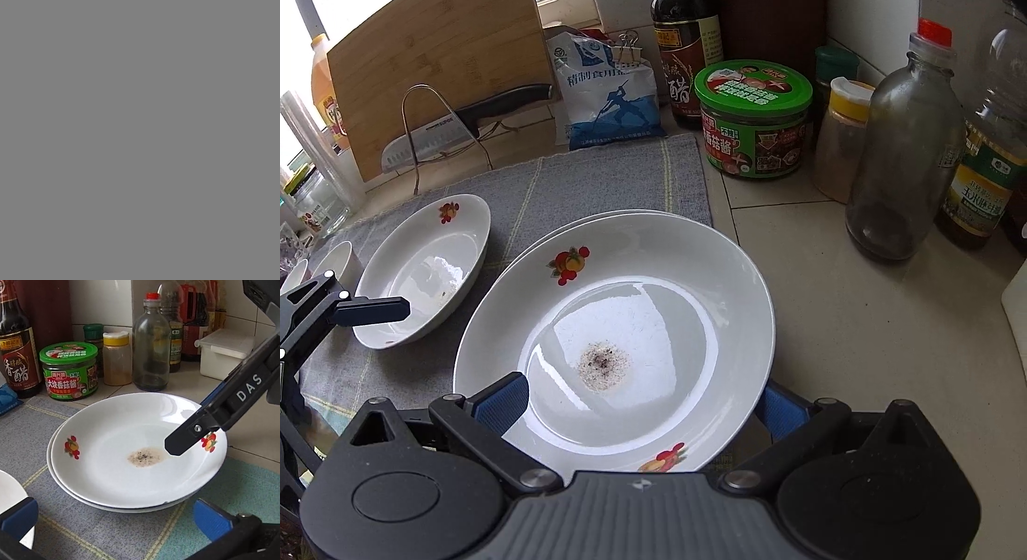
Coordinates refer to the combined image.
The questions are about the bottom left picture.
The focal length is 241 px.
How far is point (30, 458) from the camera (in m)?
0.287
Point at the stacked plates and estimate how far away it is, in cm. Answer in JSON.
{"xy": [138, 458], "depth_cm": 26.6}
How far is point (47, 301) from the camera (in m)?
0.388
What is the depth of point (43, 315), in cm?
39.8
